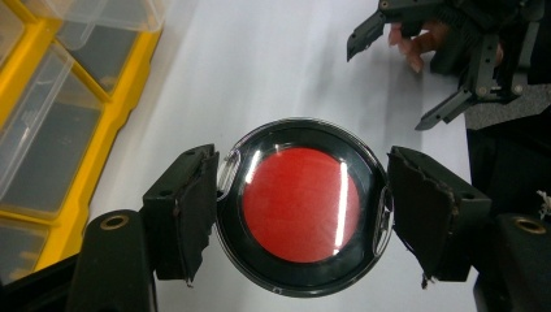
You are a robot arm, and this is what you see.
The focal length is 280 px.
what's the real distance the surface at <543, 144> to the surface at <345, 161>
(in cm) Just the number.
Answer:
40.2
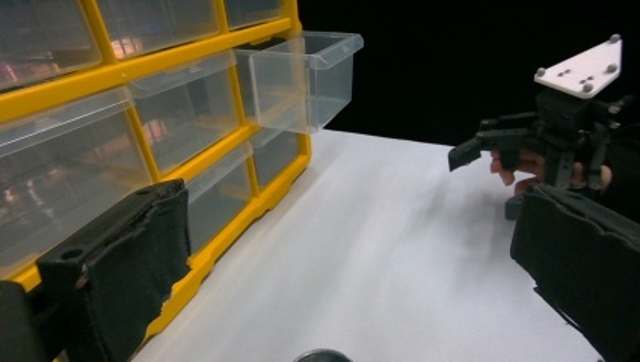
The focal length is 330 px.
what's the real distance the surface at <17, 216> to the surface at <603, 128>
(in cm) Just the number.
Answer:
44.5
